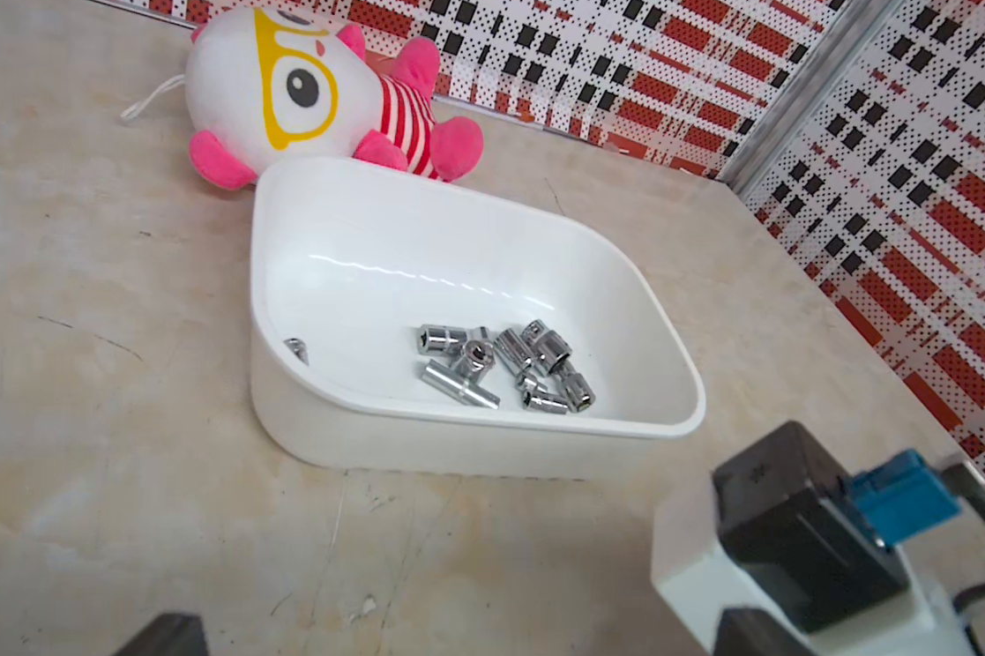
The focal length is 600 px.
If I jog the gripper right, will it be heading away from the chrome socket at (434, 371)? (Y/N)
Y.

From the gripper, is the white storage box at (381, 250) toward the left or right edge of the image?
Left.

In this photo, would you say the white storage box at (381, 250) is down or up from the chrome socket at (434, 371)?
Up.

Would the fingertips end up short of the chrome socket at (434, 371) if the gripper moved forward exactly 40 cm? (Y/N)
N.

